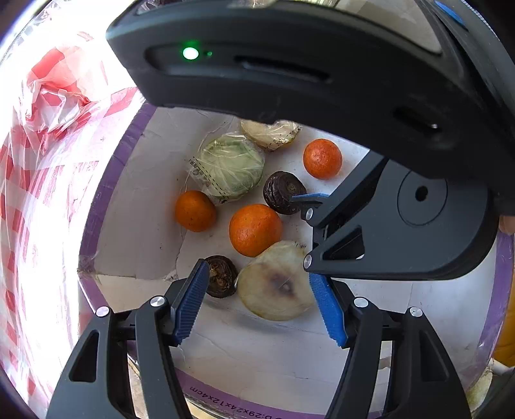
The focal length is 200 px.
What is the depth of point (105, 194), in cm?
10.4
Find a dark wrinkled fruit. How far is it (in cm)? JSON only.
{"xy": [222, 275], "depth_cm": 16.0}
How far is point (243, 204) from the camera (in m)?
0.20
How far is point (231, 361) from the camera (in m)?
0.09
